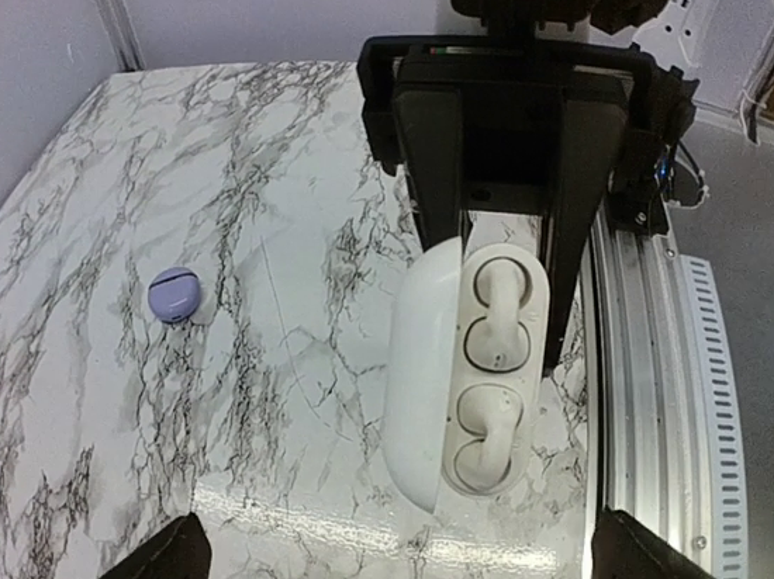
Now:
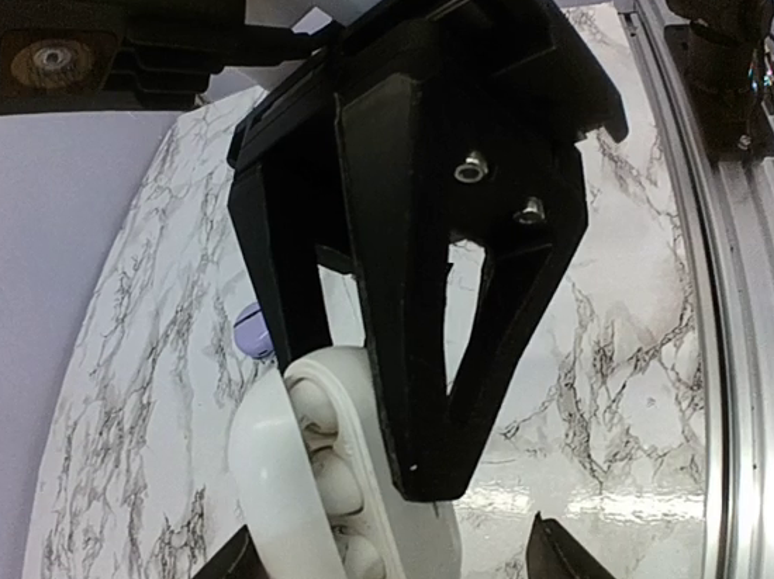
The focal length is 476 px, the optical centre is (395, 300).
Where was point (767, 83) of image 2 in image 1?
[669, 176]
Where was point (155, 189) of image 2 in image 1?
[75, 138]
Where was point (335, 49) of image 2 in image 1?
moved
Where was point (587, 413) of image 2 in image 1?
hidden
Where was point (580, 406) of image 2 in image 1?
hidden
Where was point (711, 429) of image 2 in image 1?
[590, 440]
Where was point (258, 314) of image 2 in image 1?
[182, 277]
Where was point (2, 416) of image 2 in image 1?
out of view
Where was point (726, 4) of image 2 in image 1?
[657, 106]
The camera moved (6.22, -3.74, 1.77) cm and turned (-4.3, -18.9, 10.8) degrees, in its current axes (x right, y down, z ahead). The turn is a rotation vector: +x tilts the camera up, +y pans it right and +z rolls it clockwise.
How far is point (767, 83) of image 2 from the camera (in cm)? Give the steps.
Match in image 1: (669, 176)
Lens distortion: too large to triangulate
Depth ≈ 32.4 cm
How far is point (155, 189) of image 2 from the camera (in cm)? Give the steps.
Match in image 1: (75, 138)
Lens distortion: too large to triangulate
Depth ≈ 63.3 cm
